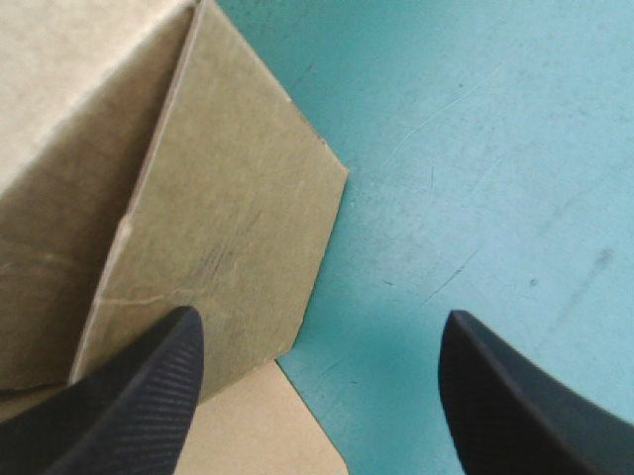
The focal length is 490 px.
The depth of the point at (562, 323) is 25.0 cm.
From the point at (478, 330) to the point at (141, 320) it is 7.5 cm.
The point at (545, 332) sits 25.0 cm from the camera.
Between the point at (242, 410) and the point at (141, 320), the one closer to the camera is the point at (141, 320).
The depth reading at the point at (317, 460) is 25.4 cm.
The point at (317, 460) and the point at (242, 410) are 4.7 cm apart.
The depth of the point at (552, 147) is 26.7 cm.
